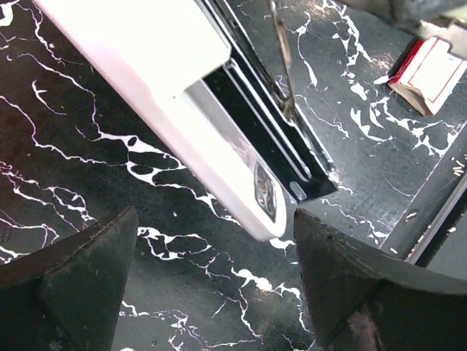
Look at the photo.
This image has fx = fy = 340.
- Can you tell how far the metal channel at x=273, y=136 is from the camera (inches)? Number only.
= 3.6
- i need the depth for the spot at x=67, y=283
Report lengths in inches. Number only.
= 3.2
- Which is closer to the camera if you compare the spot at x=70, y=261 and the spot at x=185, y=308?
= spot at x=70, y=261
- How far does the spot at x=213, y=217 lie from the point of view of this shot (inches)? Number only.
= 9.4
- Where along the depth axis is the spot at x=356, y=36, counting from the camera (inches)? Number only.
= 9.6
